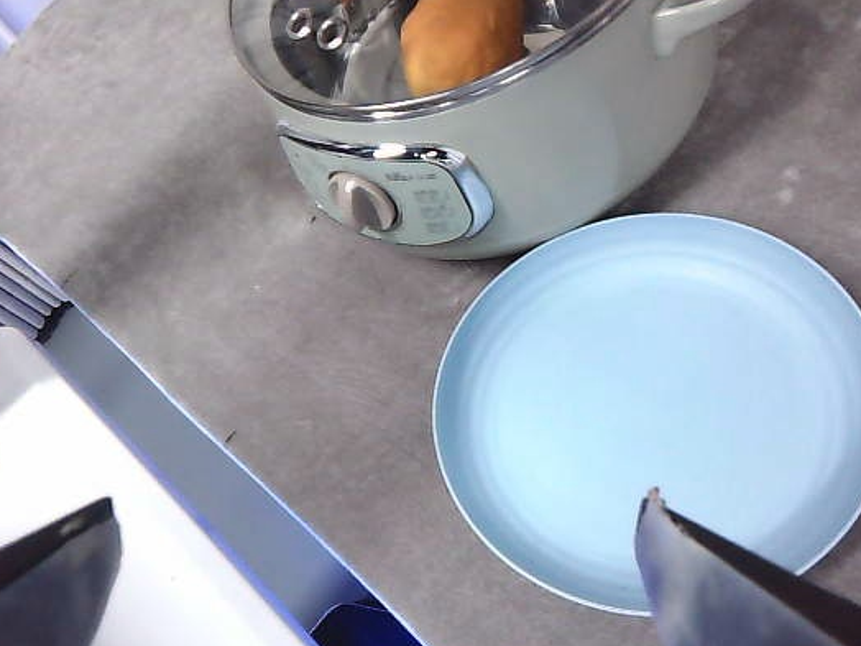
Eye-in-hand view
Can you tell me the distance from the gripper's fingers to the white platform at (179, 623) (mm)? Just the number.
328

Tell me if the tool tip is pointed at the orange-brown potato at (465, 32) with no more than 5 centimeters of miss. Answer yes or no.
No.

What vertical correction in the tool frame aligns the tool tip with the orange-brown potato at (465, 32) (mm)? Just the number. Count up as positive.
98

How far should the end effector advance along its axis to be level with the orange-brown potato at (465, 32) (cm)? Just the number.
30.5

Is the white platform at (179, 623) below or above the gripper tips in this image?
Below.

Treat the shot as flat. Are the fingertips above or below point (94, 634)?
Above.

